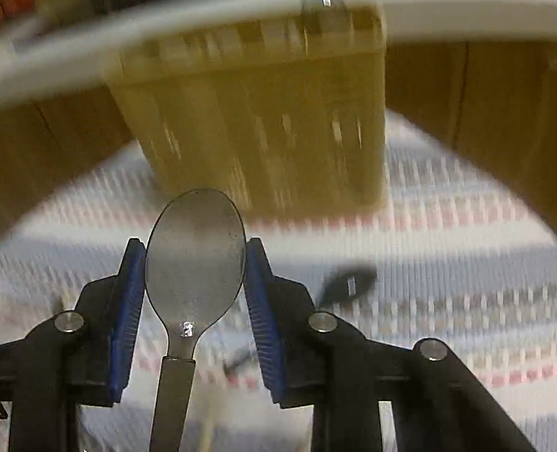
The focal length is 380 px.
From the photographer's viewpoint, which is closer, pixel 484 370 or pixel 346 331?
pixel 346 331

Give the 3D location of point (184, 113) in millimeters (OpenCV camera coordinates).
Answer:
(-59, -71, 223)

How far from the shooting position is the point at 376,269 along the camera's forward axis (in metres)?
0.259

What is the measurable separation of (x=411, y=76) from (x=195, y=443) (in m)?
0.415

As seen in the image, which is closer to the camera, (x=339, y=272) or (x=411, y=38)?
(x=339, y=272)

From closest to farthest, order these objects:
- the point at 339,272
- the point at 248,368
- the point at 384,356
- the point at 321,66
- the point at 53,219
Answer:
the point at 384,356 → the point at 321,66 → the point at 248,368 → the point at 339,272 → the point at 53,219

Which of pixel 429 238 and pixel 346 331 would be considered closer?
pixel 346 331

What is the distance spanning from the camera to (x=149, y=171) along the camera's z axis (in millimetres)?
369

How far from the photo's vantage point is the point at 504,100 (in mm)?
413

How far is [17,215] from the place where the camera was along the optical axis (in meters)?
0.642

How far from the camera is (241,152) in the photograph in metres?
0.246

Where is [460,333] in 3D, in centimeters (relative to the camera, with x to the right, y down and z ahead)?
(12.1, 7.3, 21.9)

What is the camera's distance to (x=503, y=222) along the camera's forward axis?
253mm

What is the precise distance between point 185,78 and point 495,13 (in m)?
0.355

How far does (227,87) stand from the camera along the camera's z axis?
20.1 centimetres

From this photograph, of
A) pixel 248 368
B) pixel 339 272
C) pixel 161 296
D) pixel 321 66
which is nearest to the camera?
pixel 161 296

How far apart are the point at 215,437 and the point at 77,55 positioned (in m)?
0.423

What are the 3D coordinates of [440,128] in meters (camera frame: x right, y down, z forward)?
(0.220, -0.117, 0.452)

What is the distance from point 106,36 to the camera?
0.366 meters

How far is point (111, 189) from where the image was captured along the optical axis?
36.3cm

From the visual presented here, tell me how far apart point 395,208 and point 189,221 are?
20.0 centimetres

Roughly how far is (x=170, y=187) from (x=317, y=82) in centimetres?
15.8

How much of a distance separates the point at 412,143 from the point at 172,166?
215mm
